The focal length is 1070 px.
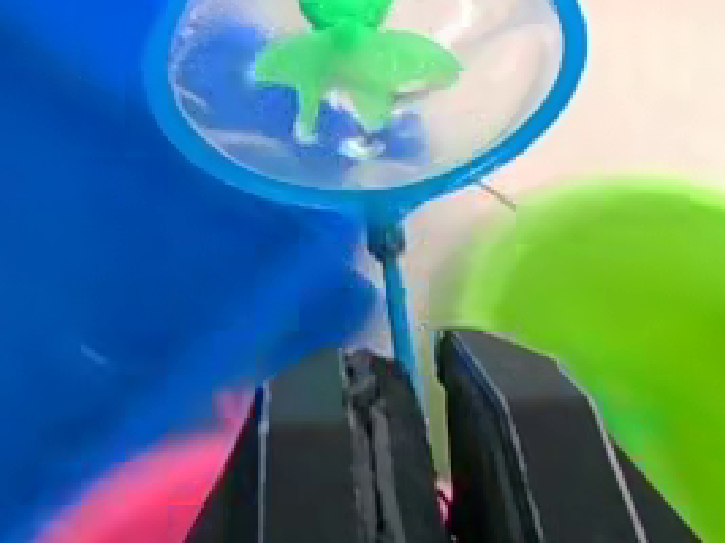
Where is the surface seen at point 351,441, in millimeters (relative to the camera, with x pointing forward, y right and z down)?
(72, -1, 11)

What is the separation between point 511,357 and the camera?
8.4 cm

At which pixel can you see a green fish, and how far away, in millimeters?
(343, 44), 180 millimeters

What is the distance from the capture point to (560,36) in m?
0.182

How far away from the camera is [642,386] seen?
0.994 ft

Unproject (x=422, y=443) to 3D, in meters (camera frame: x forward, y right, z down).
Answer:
(0.076, 0.004, 0.012)

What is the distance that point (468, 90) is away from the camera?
0.587ft

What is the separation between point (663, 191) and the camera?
11.01 inches

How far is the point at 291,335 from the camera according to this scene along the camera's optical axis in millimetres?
284

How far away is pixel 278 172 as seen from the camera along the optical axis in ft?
0.566

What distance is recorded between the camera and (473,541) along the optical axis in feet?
0.236
